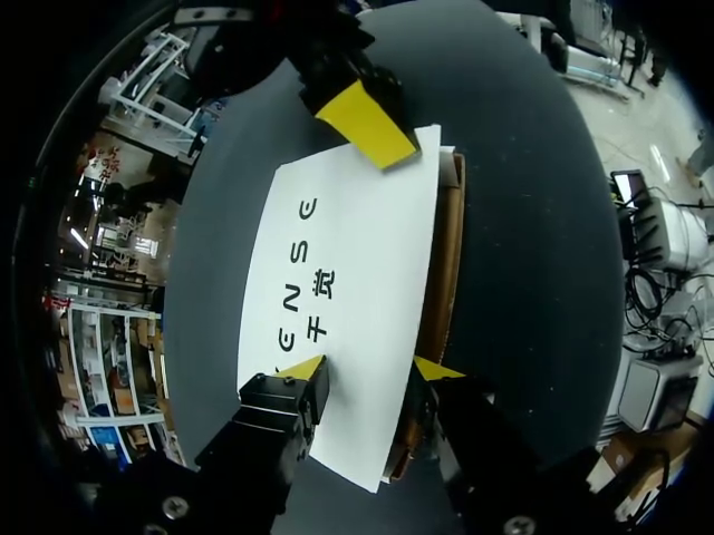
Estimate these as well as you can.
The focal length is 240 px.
**Question:** Estimate depth: the spot at <521, 122>.
**Answer:** 13.3 centimeters

**Question:** What depth would a depth sensor at the camera report for the spot at <216, 263>?
**Answer:** 28.2 centimeters

**Question:** Is the spot at <555, 185> at less than 30 centimeters from the camera?
**Answer:** Yes

**Question:** Tell me the distance from the camera to the spot at <324, 138>.
**Answer:** 22.3 centimeters

**Question:** What's the range from the camera to the spot at <393, 117>?
**Answer:** 8.1 centimeters

**Question:** What depth would a depth sensor at the camera report for the spot at <406, 293>?
**Answer:** 10.1 centimeters

**Question:** Could you estimate how far the spot at <194, 283> is from the camera?
**Answer:** 31.3 centimeters

**Question:** Between the spot at <393, 117> and the spot at <324, 138>, how far is it?
**Answer:** 17.5 centimeters

